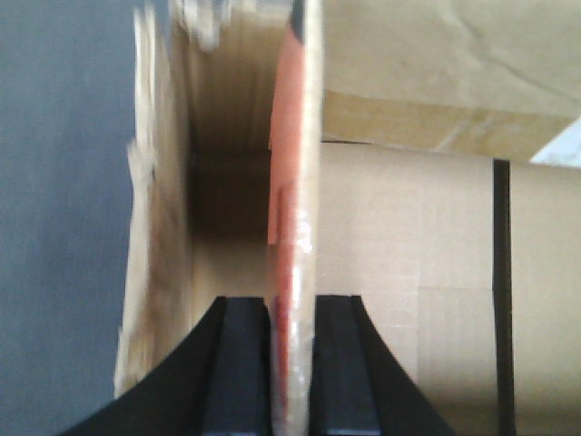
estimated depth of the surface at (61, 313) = 14.3 inches
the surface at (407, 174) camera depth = 11.2 inches
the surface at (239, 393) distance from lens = 3.0 inches
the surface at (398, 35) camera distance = 6.6 inches
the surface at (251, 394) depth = 3.0 inches
